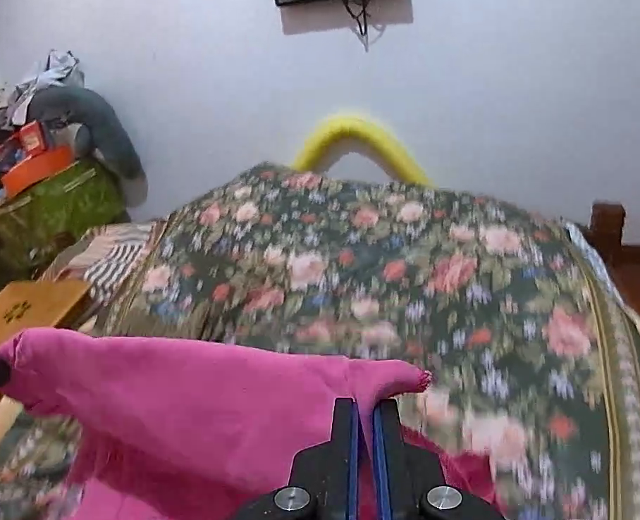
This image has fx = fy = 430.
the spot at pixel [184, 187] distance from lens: 5 feet
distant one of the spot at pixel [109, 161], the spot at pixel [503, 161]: the spot at pixel [109, 161]
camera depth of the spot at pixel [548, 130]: 4 feet
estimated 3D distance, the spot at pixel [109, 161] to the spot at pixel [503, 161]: 5 feet
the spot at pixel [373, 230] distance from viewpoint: 2 feet
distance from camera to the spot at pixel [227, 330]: 2 feet
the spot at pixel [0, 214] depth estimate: 4 feet
